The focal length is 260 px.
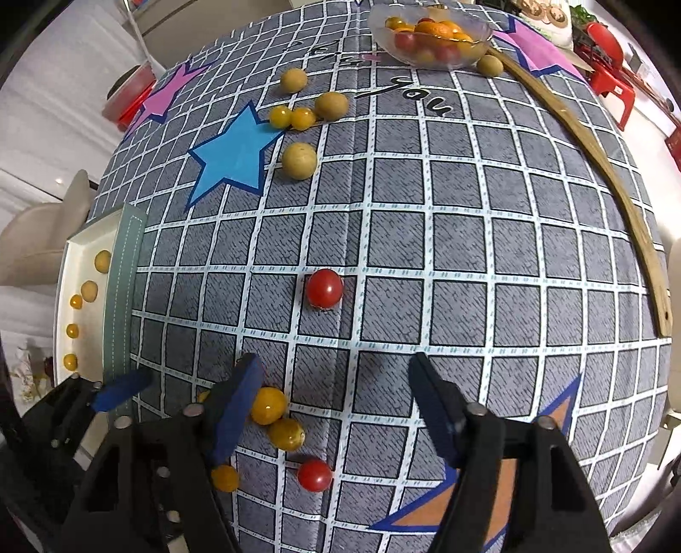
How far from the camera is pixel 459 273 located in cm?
14.1

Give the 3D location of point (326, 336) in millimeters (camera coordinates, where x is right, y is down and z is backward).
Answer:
(-5, 27, -154)

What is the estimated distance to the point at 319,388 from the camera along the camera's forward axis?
149 mm

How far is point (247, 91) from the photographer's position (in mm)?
225

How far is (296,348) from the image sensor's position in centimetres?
15.7

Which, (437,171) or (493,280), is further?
(437,171)

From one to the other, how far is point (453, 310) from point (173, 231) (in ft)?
0.775

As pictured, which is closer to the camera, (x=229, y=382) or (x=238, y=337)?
(x=229, y=382)

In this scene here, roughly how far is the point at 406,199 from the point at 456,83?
0.150m

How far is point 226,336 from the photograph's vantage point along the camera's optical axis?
0.561 feet

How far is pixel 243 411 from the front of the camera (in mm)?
89

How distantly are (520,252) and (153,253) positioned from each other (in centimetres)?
30.1

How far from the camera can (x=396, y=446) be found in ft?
0.431

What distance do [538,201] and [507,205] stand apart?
2.9cm

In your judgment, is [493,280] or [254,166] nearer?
[493,280]

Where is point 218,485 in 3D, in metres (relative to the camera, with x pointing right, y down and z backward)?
(-0.083, 0.139, -0.135)

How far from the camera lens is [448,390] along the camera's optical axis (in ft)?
0.269

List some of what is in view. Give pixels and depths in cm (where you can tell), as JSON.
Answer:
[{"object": "lone red tomato", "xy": [324, 288], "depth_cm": 14.1}, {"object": "chair", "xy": [38, 238]}, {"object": "blue star", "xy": [232, 158], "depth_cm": 20.4}, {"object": "curved wooden strip", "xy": [608, 169]}]
